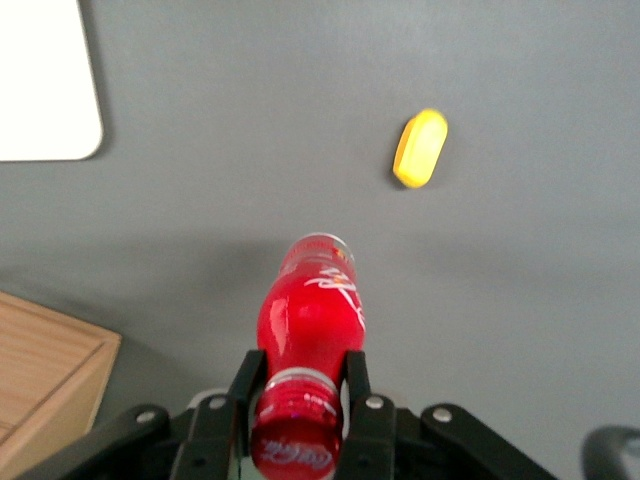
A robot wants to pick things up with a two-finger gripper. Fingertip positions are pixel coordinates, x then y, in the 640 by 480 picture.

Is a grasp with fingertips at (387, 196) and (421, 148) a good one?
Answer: No

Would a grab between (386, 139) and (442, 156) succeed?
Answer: Yes

